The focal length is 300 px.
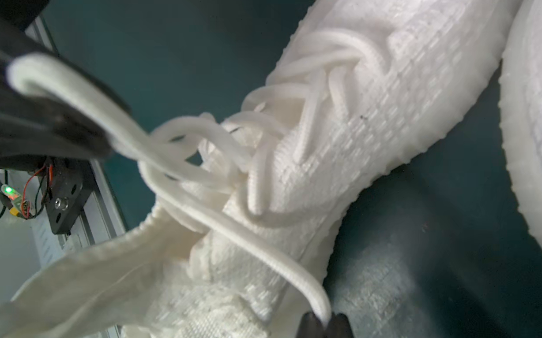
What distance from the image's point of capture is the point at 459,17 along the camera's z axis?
9.3 cm

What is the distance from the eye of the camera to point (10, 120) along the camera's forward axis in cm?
7.0

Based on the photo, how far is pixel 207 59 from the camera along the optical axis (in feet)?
0.792

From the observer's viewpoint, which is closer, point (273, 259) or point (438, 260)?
point (273, 259)

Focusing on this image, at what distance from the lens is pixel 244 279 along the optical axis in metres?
0.112

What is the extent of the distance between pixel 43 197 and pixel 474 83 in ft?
1.324

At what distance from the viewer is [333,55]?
0.347 feet

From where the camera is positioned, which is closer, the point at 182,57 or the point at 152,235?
the point at 152,235

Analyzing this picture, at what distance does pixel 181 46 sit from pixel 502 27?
23.6 cm

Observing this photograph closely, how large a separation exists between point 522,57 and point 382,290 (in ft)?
0.355

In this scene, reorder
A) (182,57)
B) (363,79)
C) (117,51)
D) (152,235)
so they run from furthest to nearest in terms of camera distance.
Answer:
(117,51) → (182,57) → (152,235) → (363,79)

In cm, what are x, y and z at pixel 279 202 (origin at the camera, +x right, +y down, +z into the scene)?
(0.4, 1.0, 9.8)

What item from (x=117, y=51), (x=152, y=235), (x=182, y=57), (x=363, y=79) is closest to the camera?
(x=363, y=79)

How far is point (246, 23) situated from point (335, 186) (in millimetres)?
161

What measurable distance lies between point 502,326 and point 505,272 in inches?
0.79

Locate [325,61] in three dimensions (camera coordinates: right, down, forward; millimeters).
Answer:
(21, -37, 107)

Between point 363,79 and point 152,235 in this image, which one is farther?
point 152,235

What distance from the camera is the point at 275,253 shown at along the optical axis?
98 mm

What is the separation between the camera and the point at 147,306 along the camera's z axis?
0.116m

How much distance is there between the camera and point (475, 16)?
0.310 feet

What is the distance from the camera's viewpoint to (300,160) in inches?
3.74

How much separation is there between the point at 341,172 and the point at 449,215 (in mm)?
62

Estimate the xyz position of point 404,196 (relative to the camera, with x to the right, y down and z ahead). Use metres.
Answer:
(0.066, 0.012, 0.138)
